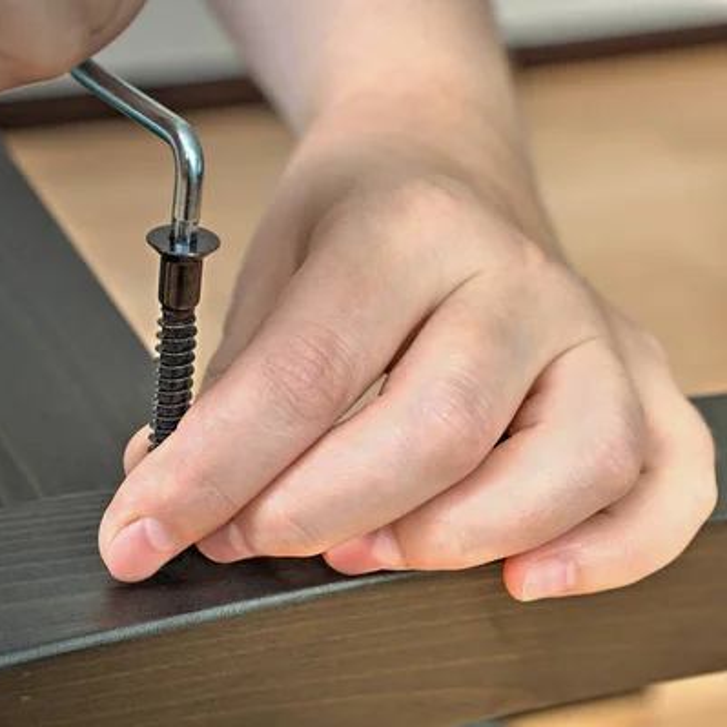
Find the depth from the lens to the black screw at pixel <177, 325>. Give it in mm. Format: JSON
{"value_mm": 409}
